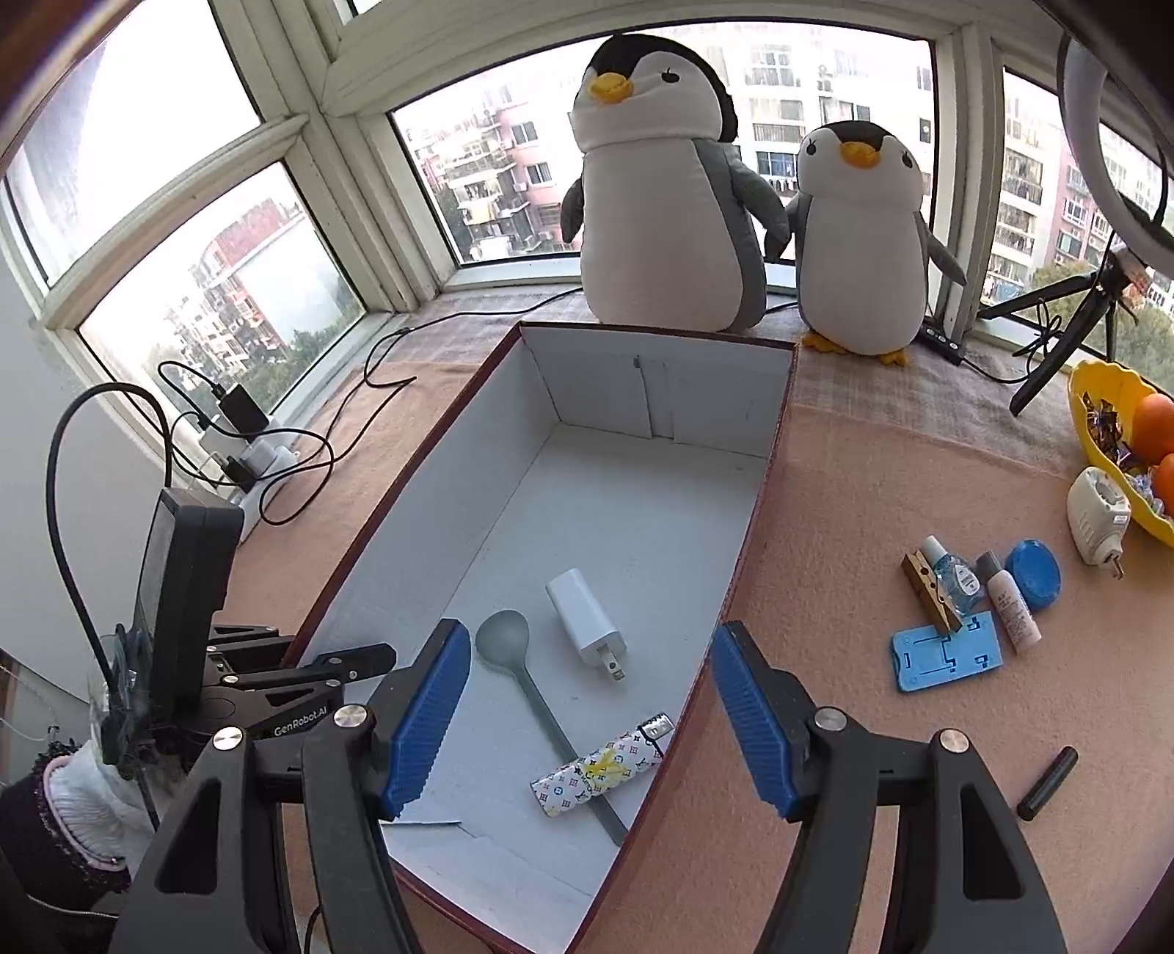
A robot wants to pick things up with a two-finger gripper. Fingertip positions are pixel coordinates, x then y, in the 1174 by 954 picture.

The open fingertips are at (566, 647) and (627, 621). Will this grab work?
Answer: Yes

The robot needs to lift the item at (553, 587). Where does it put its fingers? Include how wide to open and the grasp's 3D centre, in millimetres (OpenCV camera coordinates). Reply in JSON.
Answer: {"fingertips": [[562, 654], [628, 614]], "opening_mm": 45, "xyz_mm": [4, 73, 257]}

